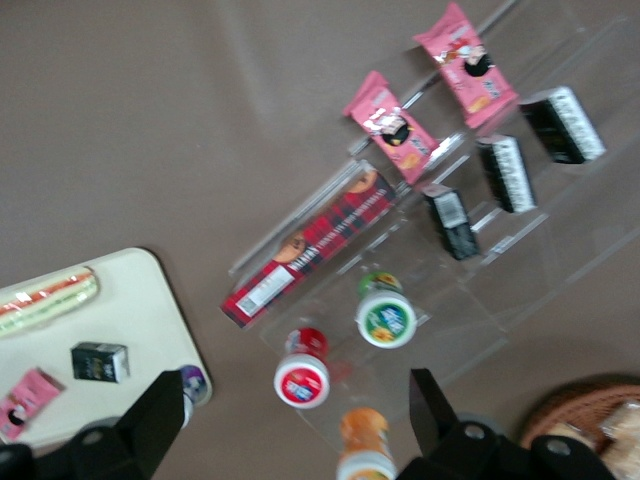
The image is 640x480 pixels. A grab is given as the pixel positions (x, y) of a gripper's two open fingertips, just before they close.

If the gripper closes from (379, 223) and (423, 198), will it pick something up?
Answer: No

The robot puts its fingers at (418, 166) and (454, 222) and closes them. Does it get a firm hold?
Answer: No

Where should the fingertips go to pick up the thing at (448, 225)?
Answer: [[423, 229], [470, 209]]

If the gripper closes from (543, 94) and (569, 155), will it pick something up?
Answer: No

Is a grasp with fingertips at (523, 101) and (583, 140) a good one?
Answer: No

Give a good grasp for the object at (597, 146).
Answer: [[529, 150], [585, 100]]

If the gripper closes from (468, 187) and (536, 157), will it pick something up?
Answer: Yes

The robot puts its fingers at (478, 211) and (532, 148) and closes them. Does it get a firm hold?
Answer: Yes

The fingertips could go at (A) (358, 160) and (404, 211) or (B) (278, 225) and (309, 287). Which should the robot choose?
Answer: B

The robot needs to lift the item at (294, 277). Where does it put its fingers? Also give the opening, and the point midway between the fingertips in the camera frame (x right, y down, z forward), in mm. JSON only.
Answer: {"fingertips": [[286, 225], [324, 267]], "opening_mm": 68, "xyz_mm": [-22, 7, 457]}

